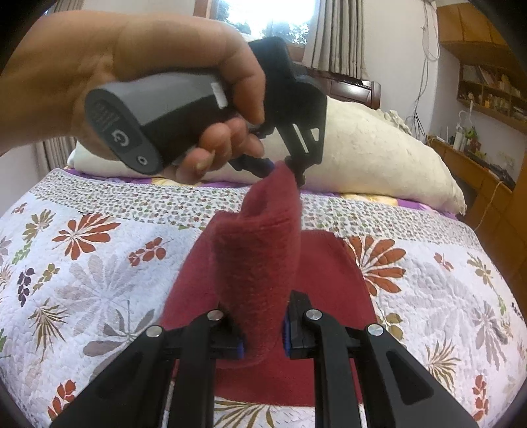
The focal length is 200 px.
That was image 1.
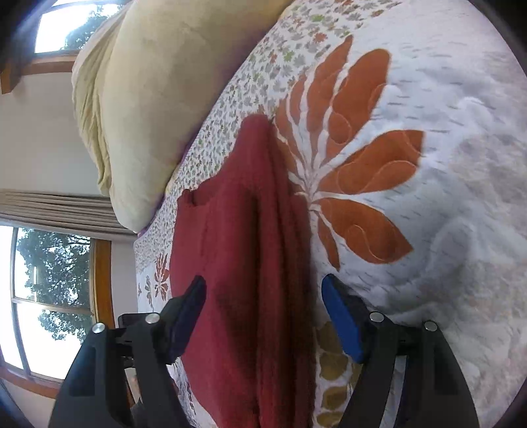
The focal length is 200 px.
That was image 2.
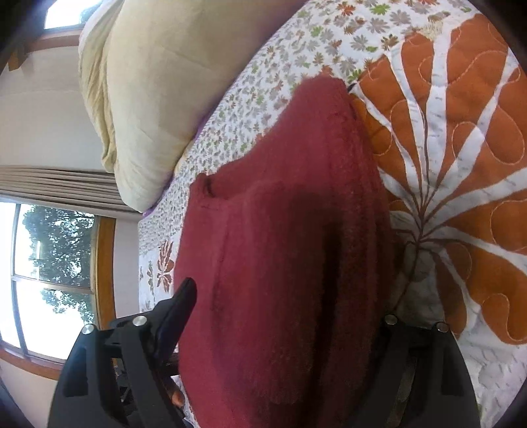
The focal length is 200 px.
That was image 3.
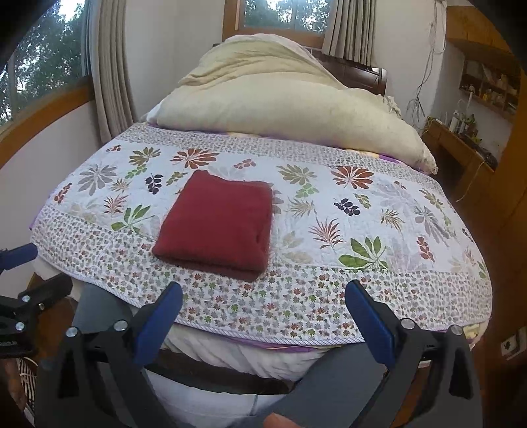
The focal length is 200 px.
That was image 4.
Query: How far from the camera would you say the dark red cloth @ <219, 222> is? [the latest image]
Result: 401 mm or so.
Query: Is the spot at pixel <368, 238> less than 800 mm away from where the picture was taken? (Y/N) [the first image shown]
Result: Y
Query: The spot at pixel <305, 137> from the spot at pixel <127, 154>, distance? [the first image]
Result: About 166 mm apart.
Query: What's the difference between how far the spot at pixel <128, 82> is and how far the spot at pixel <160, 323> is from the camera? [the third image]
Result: Roughly 184 mm.
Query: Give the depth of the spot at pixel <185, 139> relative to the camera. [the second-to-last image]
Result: Roughly 418 mm from the viewpoint.
